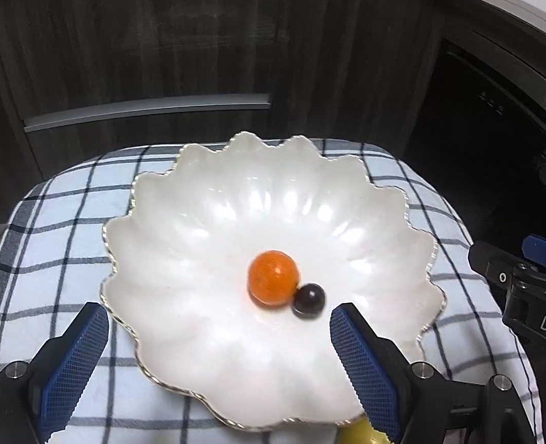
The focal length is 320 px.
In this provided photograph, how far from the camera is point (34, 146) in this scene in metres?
0.585

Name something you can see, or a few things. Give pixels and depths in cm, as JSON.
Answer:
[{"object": "yellow-green fruit", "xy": [360, 443], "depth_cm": 17.1}, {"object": "checked cloth", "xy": [59, 231], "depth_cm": 28.7}, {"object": "small dark grape", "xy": [308, 299], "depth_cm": 25.5}, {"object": "orange fruit", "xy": [272, 277], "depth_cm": 25.1}, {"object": "white scalloped bowl", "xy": [202, 201], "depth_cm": 31.5}]

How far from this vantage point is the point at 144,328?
0.201m

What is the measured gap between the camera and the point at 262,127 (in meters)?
0.726

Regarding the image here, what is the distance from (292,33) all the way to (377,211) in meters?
0.454

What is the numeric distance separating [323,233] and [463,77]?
549mm

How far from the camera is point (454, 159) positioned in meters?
0.648

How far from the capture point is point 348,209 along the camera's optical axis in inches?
13.08

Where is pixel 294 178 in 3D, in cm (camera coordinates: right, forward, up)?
(2.4, 34.5, 4.7)

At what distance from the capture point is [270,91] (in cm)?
66.1

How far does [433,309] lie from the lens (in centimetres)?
22.2

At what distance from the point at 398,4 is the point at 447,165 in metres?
0.389

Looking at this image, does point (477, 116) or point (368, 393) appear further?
point (477, 116)

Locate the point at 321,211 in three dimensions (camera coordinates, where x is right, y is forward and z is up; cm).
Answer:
(5.3, 34.2, 1.2)

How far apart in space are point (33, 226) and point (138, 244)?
0.161 meters

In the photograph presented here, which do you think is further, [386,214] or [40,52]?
[40,52]

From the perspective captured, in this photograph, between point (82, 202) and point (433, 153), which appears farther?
point (433, 153)

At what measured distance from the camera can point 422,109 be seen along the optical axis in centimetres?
72.1
